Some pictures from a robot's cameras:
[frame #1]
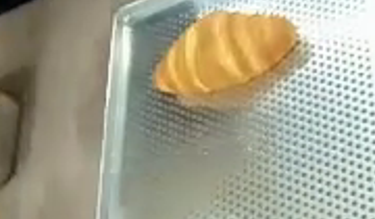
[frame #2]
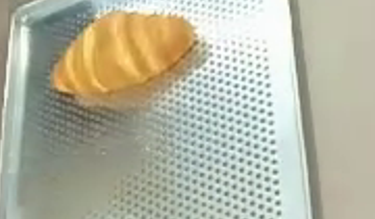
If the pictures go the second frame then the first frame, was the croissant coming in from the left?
Yes
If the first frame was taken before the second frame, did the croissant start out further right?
Yes
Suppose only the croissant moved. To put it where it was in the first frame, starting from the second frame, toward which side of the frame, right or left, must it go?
Right
